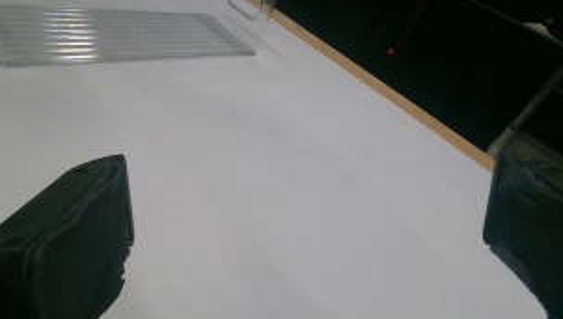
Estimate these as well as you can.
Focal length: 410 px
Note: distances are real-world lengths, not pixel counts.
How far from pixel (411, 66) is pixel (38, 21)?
178.3 cm
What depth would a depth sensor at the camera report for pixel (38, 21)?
32.0 cm
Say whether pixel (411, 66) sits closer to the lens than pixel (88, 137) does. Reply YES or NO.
NO
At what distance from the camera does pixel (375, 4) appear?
157.4 cm
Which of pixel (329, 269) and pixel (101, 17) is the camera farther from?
Pixel (101, 17)
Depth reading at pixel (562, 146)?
150.6 cm
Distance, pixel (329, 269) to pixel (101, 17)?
30.6 cm
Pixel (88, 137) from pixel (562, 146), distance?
171.2 cm
